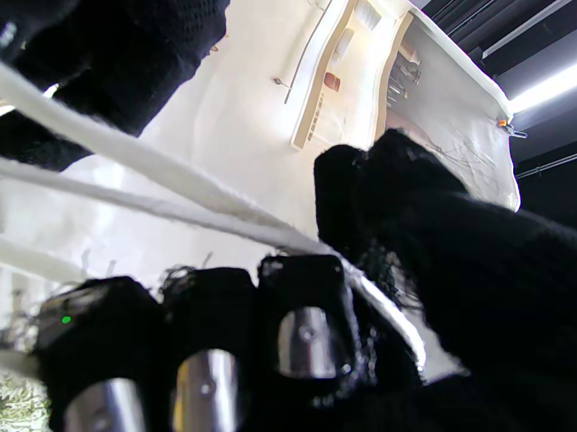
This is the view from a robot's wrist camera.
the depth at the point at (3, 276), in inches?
Relative to the camera, the point at (3, 276) sits at a depth of 13.9 in.
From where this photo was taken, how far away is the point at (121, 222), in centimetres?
From the lens, the point at (121, 222) is about 44.1 cm away.
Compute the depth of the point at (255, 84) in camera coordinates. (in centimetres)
The point at (255, 84) sits 61.7 cm from the camera.
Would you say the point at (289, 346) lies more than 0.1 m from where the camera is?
No.
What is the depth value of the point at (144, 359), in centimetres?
The camera is separated from the point at (144, 359) by 6.8 cm.
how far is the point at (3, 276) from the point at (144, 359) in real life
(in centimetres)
A string stretched from the point at (144, 359) to the point at (3, 276) would measure 41.4 cm.
